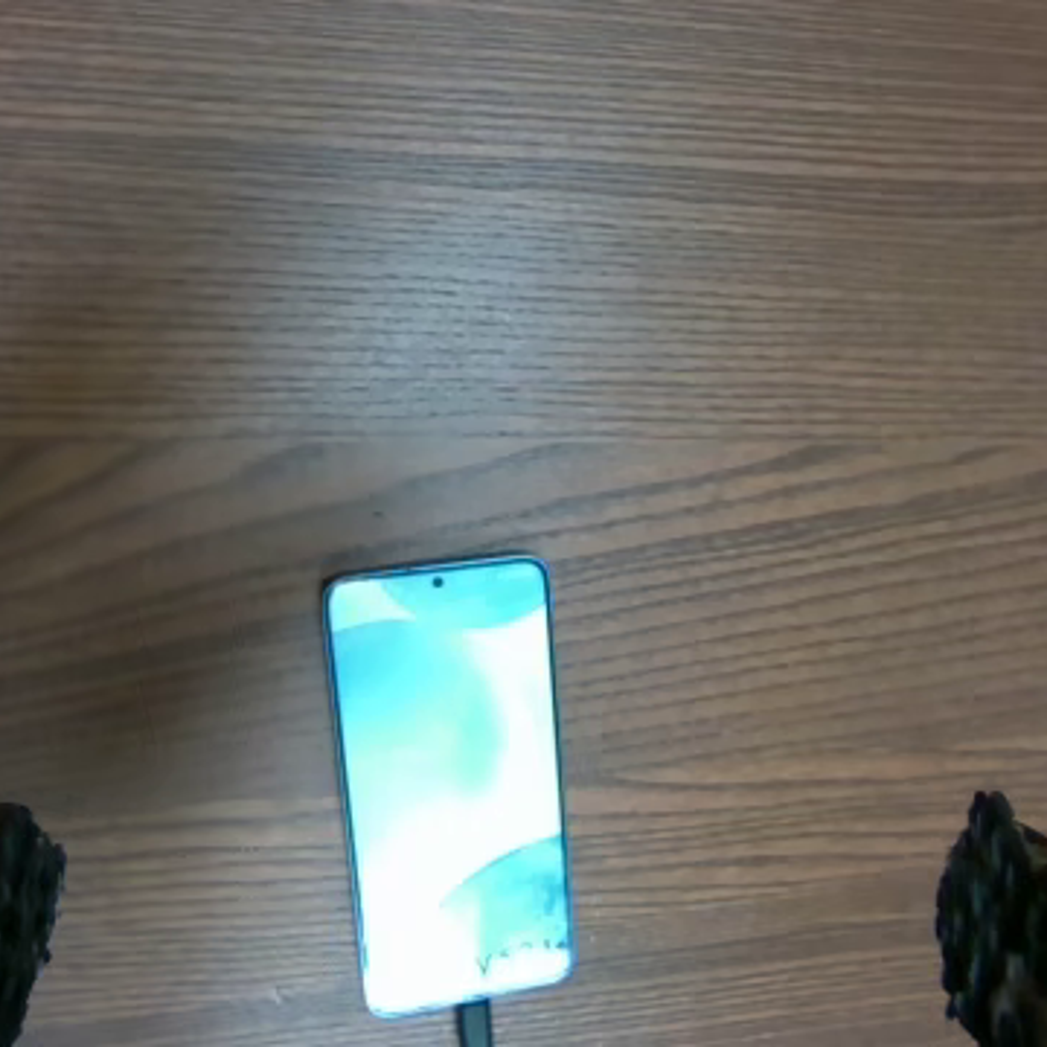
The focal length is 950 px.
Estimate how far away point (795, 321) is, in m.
0.34
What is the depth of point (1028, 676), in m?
0.38
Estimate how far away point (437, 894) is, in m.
0.33
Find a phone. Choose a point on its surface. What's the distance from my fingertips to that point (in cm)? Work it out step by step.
Where the fingertips would meet: pixel (501, 860), depth ≈ 9.5 cm
Phone: pixel (440, 650), depth ≈ 31.1 cm
Forward = object depth - fingertip depth = 31.1 - 9.5 = 21.6 cm
Right of the fingertips ≈ -2.2 cm
Down from the fingertips ≈ 0.7 cm
Distance = sqrt(forward^2 + right^2 + down^2) = sqrt(21.6^2 + (-2.2)^2 + 0.7^2) = 21.7 cm
